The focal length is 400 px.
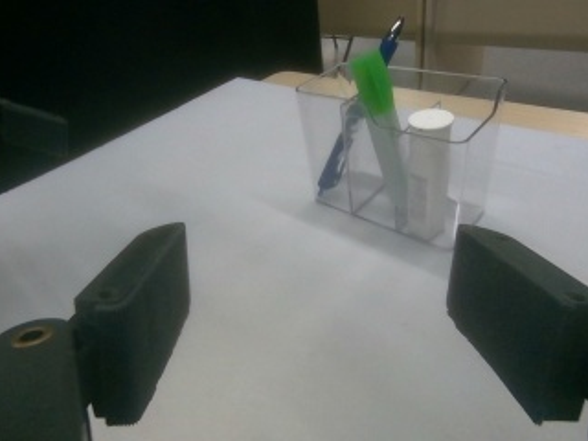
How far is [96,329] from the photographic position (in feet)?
0.207

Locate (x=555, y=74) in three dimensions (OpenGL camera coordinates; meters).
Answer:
(1.301, 0.727, -2.011)

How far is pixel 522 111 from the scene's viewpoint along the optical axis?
1.513ft

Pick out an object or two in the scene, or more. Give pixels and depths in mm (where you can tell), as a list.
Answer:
- clear plastic organiser (473, 157)
- white cylinder (429, 166): 248 mm
- green-capped marker (377, 118)
- blue pen (339, 160): 302 mm

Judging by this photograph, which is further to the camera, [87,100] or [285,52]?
[285,52]

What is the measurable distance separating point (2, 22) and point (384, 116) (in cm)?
92.4

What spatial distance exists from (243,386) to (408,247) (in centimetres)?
15.1

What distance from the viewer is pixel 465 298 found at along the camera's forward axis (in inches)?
3.65

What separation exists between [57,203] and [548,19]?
1602 millimetres

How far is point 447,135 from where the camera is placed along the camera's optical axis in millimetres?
243

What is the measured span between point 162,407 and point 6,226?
0.299 metres

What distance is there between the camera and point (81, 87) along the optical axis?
3.214 feet

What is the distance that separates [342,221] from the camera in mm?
326

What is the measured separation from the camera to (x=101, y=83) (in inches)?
39.91

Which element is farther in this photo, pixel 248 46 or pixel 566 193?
pixel 248 46

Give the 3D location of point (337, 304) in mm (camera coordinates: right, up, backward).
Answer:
(28, -55, -261)

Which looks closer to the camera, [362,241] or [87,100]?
[362,241]

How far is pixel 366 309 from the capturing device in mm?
254
